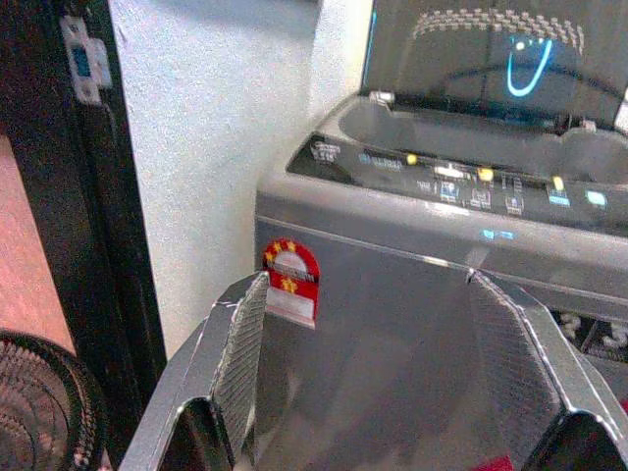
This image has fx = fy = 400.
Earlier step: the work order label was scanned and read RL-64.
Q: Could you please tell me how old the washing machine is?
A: Sorry, the photo can't tell.
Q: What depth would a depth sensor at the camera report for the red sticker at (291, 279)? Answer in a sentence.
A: I'd say 427 millimetres.
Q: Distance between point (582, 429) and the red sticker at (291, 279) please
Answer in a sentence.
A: They're about 369 millimetres apart.
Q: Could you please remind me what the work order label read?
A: It read RL-64.
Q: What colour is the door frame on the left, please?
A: The door frame on the left is black.
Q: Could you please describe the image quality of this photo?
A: The image looks grainy and rather soft, with little fine detail.
